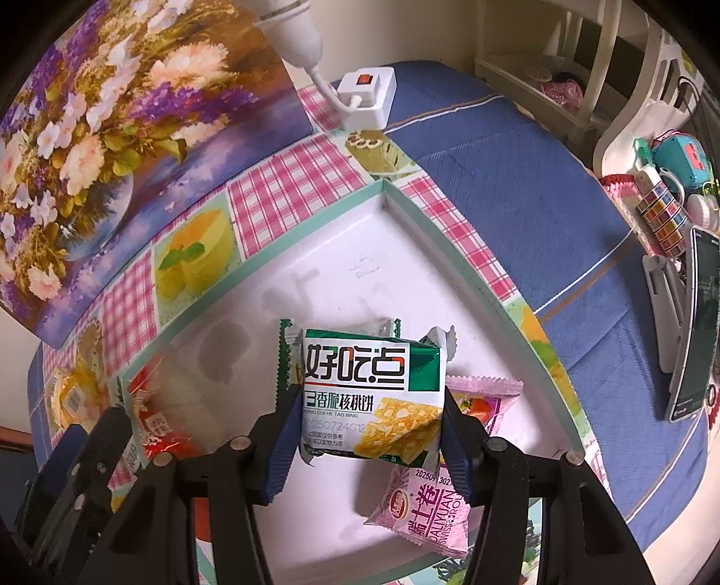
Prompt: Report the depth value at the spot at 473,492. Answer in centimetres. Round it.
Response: 6

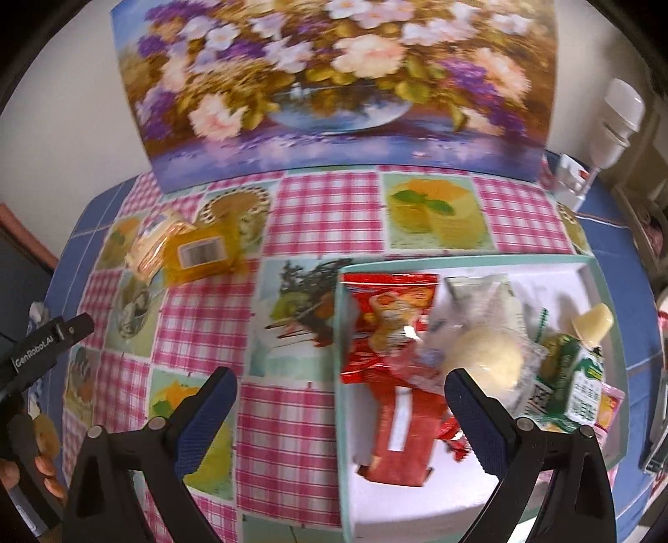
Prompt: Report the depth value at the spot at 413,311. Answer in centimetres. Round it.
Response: 16

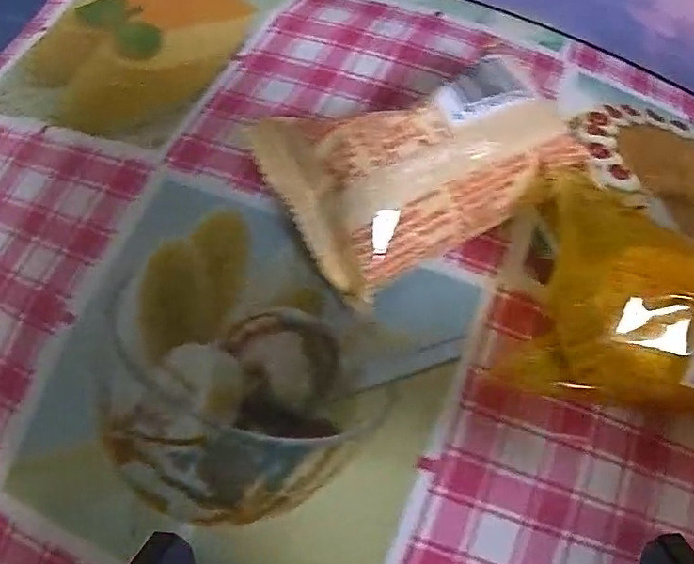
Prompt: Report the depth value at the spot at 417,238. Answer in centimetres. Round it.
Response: 16

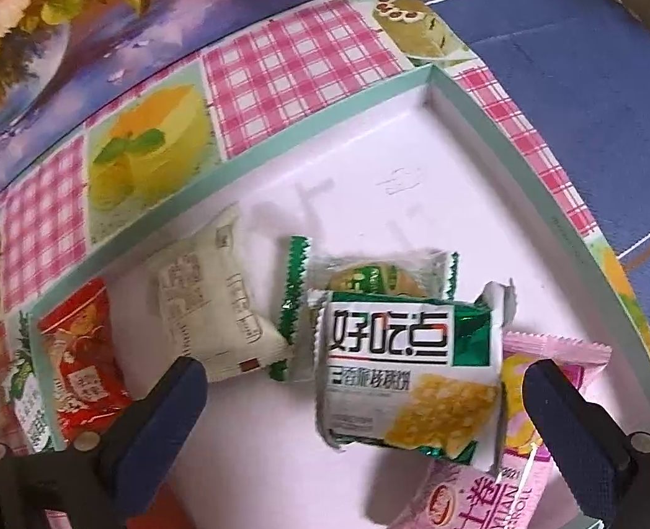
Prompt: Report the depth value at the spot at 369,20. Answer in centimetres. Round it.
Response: 23

